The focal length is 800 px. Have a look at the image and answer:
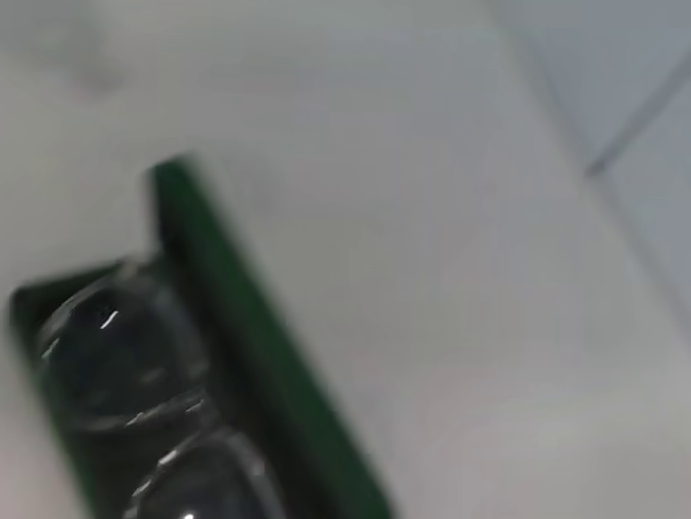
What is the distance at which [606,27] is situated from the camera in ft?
1.72

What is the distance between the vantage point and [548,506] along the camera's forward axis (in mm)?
365

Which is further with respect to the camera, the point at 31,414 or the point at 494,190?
the point at 494,190

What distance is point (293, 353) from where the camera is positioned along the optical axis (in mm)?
267

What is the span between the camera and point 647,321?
466mm

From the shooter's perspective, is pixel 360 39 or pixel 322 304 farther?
pixel 360 39

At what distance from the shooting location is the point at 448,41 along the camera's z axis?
555 millimetres

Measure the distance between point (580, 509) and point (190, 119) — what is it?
10.58 inches

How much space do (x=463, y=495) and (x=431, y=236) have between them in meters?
0.15

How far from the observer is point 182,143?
0.41 meters

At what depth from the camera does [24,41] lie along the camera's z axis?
0.40 metres

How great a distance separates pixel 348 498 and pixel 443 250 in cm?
21.3

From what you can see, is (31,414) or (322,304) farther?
(322,304)

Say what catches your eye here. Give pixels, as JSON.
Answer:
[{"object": "glasses", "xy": [144, 423]}]

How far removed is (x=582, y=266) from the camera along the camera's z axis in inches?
18.66

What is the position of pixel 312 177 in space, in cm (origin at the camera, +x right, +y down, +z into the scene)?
(-1.7, -4.4, 43.0)

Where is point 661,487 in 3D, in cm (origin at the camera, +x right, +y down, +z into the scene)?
(15.4, 11.1, 39.7)

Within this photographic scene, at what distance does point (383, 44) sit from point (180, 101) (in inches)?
6.31
